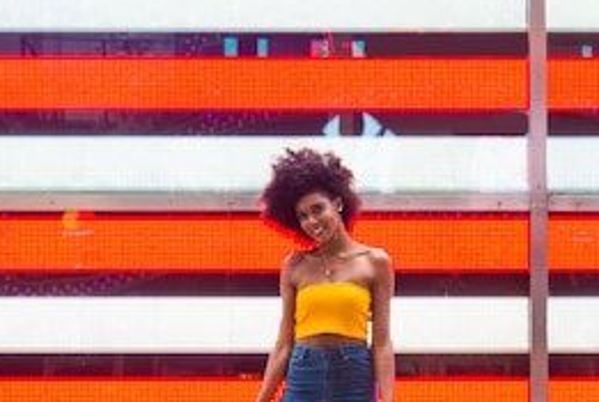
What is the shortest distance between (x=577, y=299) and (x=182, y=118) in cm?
225

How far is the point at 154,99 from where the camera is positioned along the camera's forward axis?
872 cm

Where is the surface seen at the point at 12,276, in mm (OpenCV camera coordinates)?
(-1482, 392, 8675)

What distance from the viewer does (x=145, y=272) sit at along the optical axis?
28.4 ft

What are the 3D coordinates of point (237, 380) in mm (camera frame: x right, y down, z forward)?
(-320, 925, 8636)

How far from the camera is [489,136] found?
28.4ft

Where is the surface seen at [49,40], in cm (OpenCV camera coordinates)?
(-130, -83, 876)

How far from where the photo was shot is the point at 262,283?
868cm

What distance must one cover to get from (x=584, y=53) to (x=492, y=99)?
0.54 metres

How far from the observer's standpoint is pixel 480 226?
8.64 meters

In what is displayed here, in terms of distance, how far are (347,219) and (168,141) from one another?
1.50 metres

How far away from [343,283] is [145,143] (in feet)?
6.19

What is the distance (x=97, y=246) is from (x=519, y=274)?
2.19m

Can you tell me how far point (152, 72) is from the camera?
8742mm

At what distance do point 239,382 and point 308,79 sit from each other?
5.29 ft

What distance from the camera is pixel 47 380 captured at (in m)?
8.64

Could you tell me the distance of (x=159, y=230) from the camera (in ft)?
28.5

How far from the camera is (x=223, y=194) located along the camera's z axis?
869 centimetres
